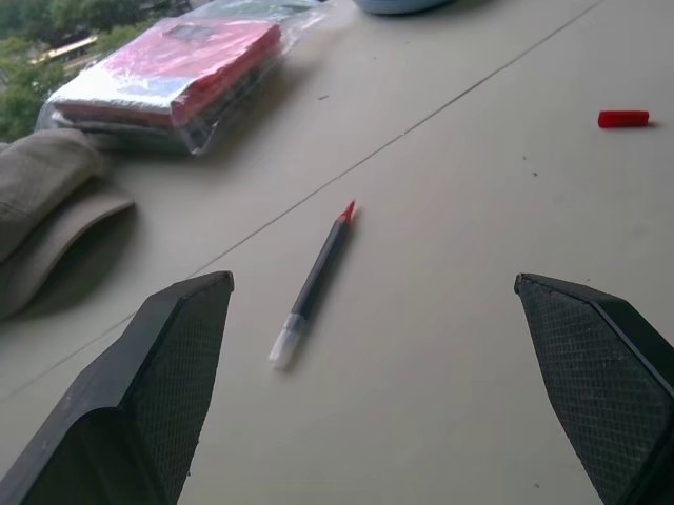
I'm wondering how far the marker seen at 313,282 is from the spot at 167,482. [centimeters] My estimate is 17.8 centimetres.
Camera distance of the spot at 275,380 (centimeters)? I'd estimate 21.5 centimetres.
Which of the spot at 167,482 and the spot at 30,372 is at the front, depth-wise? That's the spot at 167,482.
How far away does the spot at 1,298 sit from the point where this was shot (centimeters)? 27.1 centimetres or so.
